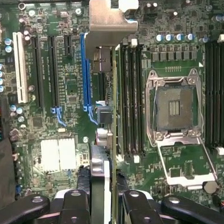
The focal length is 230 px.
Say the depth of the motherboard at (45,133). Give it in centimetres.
Depth: 29.2 cm.
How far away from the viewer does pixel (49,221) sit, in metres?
Close to 0.092 m.
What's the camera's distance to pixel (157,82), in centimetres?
Roughly 30.2 cm.
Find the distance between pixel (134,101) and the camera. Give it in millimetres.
About 301 mm from the camera.
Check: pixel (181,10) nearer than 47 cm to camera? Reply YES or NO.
YES.
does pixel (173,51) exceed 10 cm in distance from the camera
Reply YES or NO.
YES.
